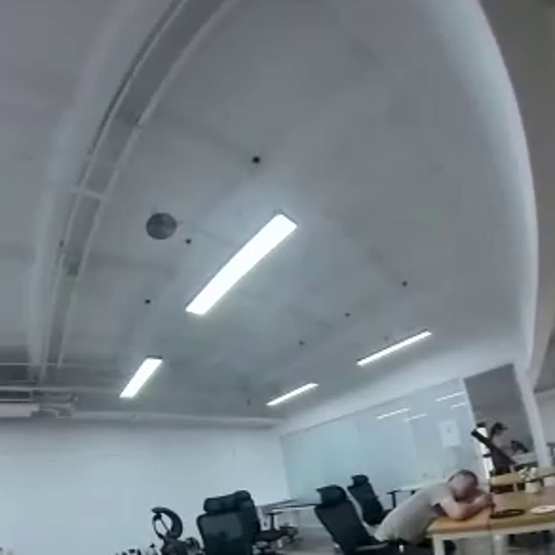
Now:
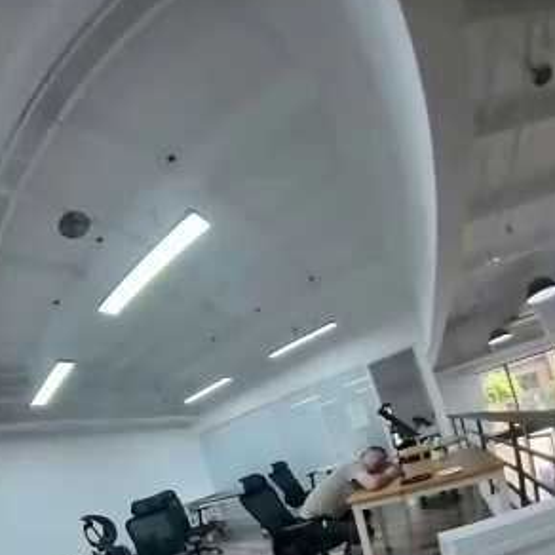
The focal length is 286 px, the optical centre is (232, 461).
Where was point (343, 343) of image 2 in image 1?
[437, 354]
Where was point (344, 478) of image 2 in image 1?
[428, 501]
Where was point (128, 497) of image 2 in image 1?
[203, 494]
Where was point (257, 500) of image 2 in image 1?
[333, 513]
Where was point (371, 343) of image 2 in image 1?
[468, 356]
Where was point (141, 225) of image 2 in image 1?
[230, 227]
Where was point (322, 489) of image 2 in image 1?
[402, 510]
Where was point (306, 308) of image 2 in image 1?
[398, 316]
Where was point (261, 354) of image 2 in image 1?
[349, 361]
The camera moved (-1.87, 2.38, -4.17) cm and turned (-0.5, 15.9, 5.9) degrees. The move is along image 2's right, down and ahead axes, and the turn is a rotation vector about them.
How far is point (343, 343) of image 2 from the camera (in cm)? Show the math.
Match in image 1: (437, 354)
Lens distortion: too large to triangulate
Depth by eye ~ 495.0 cm
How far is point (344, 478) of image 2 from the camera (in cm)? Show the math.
Match in image 1: (428, 501)
Lens distortion: too large to triangulate
Depth by eye ~ 208.9 cm
